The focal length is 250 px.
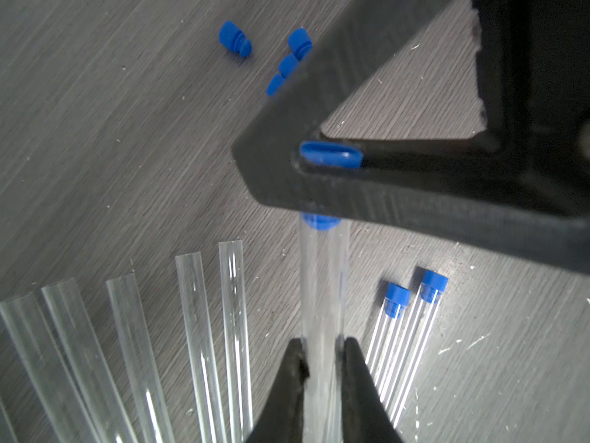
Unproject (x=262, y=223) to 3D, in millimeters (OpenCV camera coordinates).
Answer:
(-22, 1, 182)

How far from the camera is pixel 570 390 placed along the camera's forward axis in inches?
6.92

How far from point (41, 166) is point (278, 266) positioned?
174 millimetres

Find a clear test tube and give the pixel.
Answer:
(323, 292)

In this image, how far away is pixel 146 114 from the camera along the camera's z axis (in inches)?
7.27

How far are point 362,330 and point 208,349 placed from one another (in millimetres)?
109

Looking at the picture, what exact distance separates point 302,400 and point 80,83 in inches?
9.36

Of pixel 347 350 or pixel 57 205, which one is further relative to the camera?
pixel 57 205

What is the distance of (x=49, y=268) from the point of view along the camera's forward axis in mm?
183

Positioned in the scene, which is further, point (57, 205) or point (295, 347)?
point (57, 205)

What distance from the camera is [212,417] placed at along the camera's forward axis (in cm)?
17.7

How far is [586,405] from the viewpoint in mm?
175

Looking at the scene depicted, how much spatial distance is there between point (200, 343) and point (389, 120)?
20.5 cm

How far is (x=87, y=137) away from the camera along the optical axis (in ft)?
0.602

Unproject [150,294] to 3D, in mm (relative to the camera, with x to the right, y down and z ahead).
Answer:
(-99, 47, 182)

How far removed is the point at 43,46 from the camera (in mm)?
189

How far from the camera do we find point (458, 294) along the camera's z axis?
17.9cm
